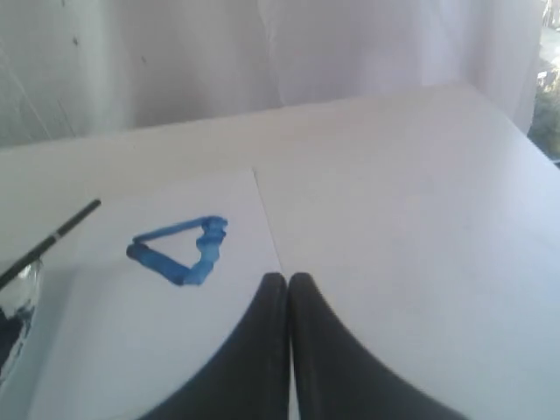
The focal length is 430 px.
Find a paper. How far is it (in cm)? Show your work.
Location: (136, 332)
Edges: (61, 323), (279, 265)
Apparent size = sqrt((279 - 61)^2 + (323 - 265)^2) = 226 px
Real size ≈ 20.4 cm
Distance = focal length * real size / apparent size = 430 * 20.4 / 226 = 38.8 cm
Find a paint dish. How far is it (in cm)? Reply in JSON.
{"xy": [20, 293], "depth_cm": 41.6}
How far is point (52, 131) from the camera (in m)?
0.845
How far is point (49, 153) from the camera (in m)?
0.706
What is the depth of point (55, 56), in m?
0.760
